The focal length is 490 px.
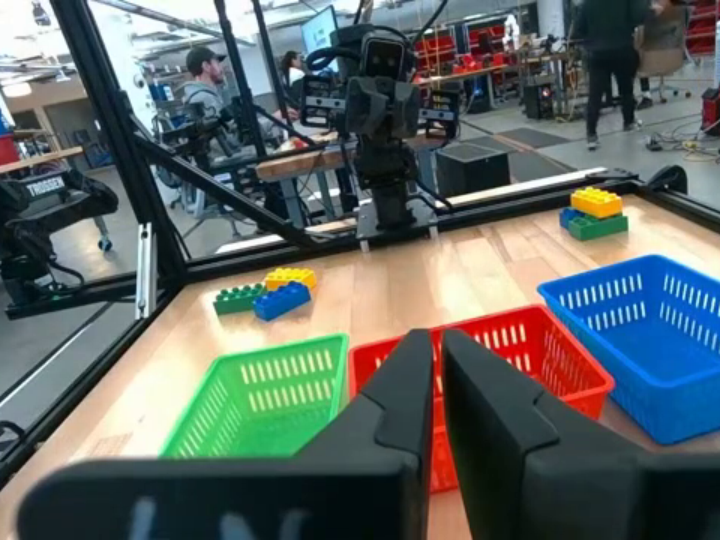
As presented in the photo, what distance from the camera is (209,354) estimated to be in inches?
21.39

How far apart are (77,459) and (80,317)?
3.185m

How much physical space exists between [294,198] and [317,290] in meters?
1.462

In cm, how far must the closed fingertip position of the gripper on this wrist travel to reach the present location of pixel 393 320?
40.9

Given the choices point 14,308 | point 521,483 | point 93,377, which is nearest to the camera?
point 521,483

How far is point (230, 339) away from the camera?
563mm

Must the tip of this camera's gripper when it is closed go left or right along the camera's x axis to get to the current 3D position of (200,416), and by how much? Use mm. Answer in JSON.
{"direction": "left", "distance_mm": 131}

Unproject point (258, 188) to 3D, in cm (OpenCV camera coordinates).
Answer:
(-44.1, -36.1, 217.1)

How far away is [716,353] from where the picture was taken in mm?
332

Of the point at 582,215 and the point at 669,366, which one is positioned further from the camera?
the point at 582,215

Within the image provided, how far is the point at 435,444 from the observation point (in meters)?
0.275

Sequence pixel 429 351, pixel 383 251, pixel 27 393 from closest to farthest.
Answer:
pixel 429 351, pixel 383 251, pixel 27 393

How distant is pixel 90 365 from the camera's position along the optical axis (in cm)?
57.3

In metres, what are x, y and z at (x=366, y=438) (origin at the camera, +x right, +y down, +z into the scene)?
(0.001, 0.021, 0.060)

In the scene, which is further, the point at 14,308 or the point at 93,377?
the point at 14,308

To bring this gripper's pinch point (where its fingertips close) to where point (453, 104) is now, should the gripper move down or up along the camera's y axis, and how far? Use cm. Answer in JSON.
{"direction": "up", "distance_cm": 22.0}

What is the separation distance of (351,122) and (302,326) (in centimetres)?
23.8

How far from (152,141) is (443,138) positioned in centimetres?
41.8

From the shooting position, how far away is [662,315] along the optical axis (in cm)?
38.6

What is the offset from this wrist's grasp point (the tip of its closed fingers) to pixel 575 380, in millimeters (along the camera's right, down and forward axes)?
(118, 53, 190)

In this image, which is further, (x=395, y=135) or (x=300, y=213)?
(x=300, y=213)

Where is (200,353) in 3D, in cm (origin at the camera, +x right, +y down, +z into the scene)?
(-17.5, 9.1, 54.8)

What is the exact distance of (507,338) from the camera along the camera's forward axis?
36.2 cm

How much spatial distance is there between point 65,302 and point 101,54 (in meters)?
0.386

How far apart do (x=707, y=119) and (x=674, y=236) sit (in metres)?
4.292

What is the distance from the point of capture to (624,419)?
1.013 feet

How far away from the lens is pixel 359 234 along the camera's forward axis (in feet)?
2.422
